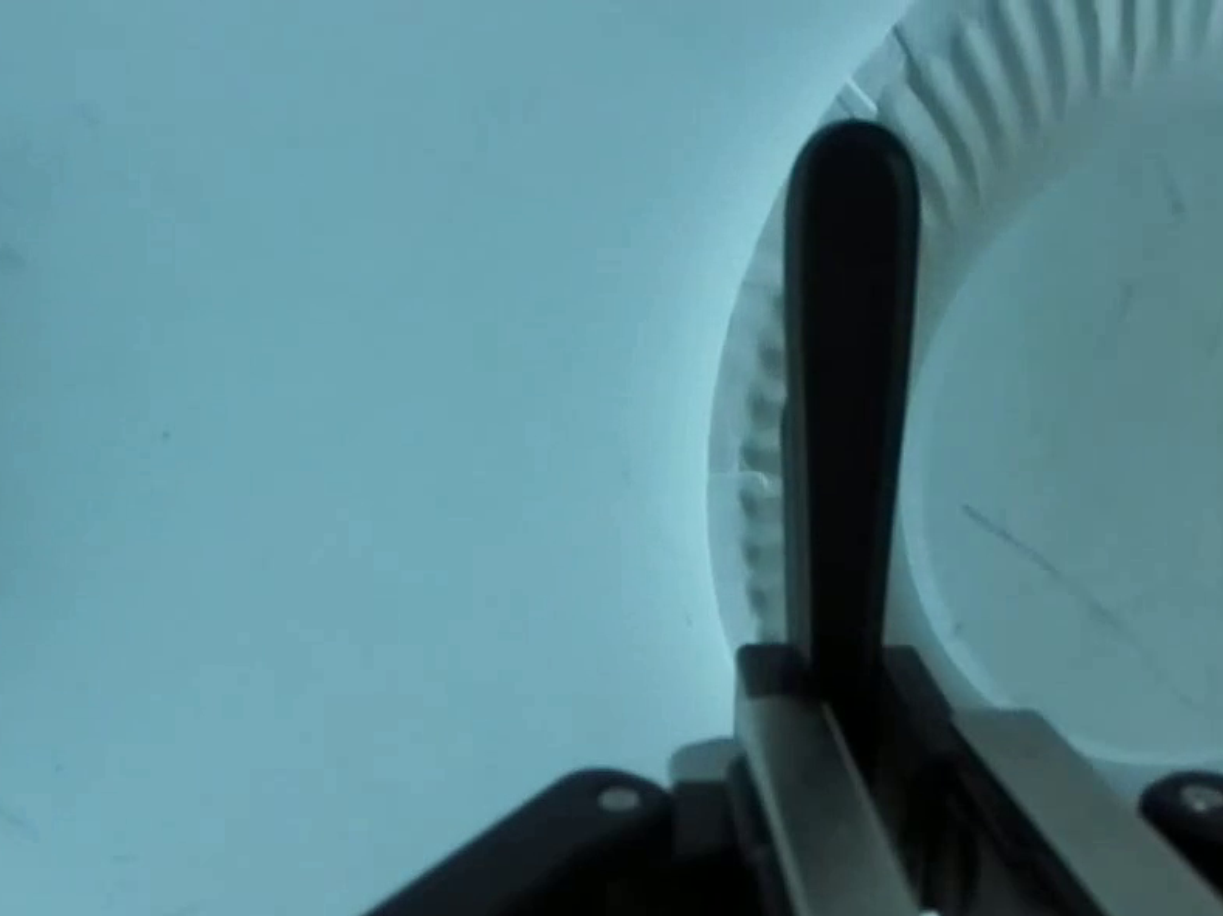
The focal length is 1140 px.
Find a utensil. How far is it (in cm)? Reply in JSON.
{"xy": [854, 371], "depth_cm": 13.0}
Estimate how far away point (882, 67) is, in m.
0.198
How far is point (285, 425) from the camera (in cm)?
21.4
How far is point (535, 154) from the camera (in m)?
0.209
